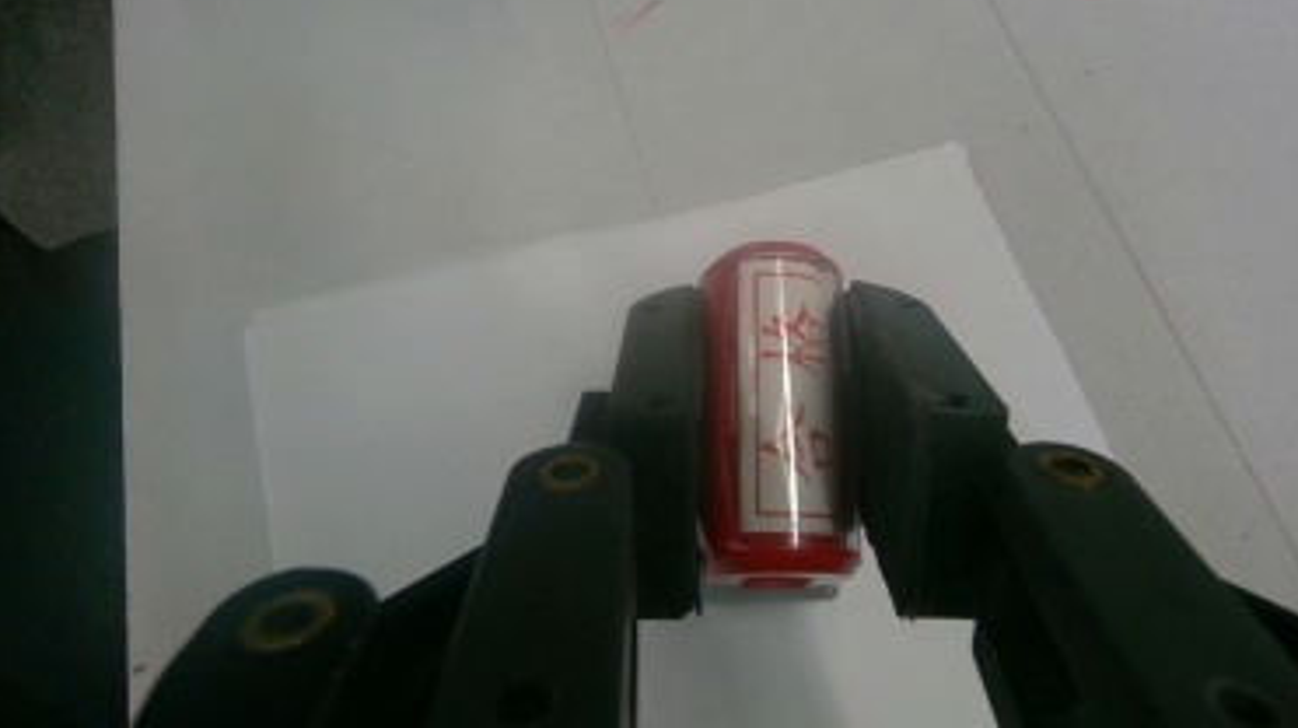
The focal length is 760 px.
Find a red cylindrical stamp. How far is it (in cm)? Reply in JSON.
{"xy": [774, 523], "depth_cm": 8.2}
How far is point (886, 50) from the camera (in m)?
0.175
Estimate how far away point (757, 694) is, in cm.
12.5
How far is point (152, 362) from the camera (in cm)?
14.4
